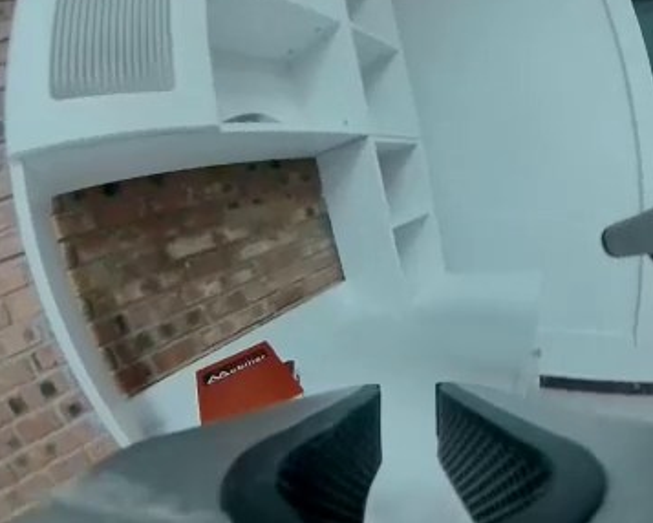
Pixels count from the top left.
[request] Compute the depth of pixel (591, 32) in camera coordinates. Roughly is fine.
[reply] It's 487 mm away.
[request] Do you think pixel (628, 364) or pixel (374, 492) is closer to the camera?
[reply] It's pixel (374, 492).
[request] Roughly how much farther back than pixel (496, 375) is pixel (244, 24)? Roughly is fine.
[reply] 133 mm, approximately.
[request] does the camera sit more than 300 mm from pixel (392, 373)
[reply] yes
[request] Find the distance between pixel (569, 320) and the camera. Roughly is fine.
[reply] About 894 mm.
